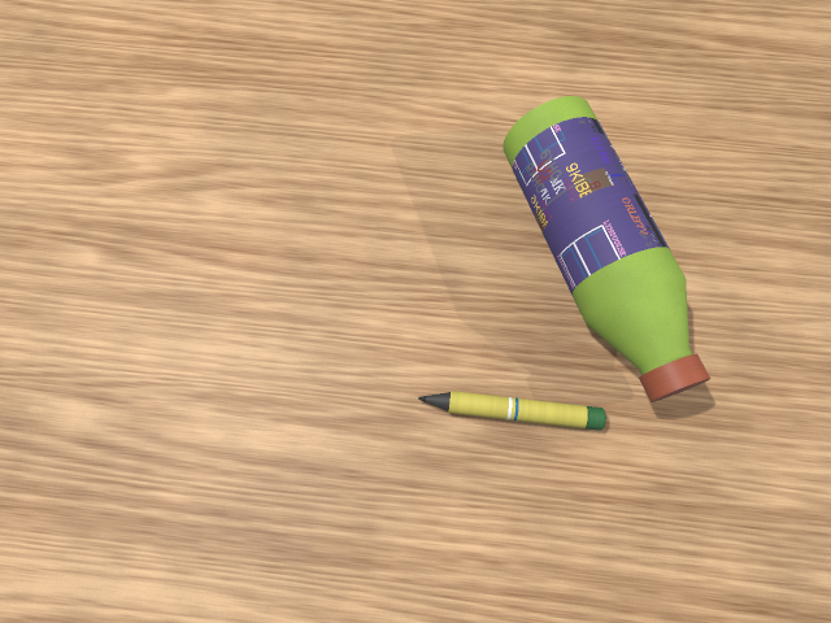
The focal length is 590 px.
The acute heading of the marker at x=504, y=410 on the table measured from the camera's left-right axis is 6°.
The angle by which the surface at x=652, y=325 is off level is 31°.
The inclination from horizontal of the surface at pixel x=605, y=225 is 18°.
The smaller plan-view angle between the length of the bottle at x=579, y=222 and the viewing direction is 21°.
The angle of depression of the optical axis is 69°.
